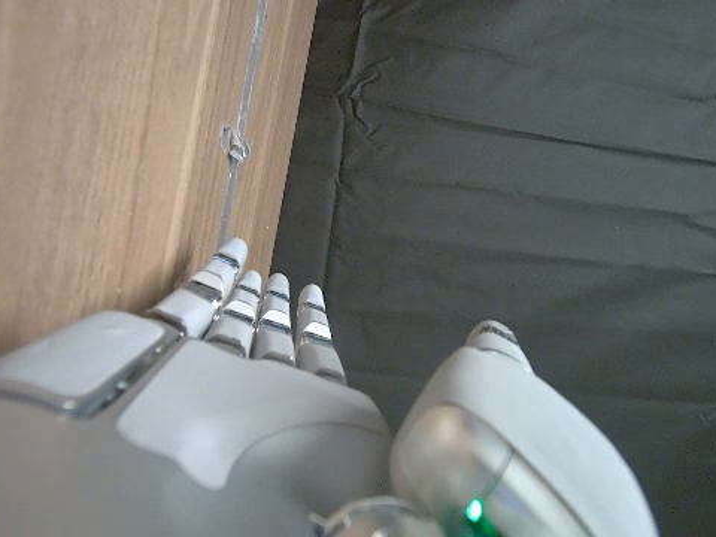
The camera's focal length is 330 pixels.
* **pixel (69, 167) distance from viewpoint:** 93 mm.
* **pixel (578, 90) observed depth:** 573 mm.
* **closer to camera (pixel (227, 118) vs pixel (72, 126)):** Pixel (72, 126).
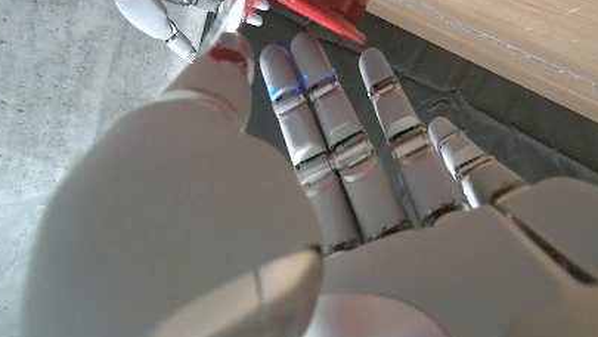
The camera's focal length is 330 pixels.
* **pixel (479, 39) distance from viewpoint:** 388 mm.
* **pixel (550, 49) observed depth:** 277 mm.
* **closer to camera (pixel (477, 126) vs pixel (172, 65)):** Pixel (477, 126).
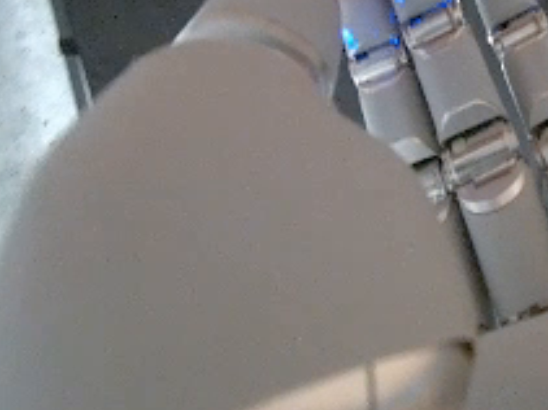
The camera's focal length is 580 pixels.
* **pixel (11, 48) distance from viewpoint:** 1061 mm.
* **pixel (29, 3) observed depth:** 1045 mm.
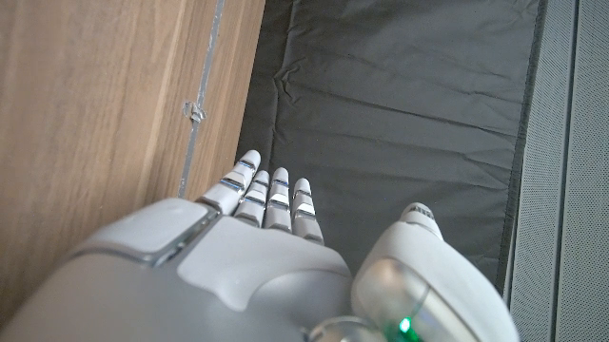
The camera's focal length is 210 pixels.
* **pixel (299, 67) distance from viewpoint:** 552 mm.
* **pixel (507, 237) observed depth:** 652 mm.
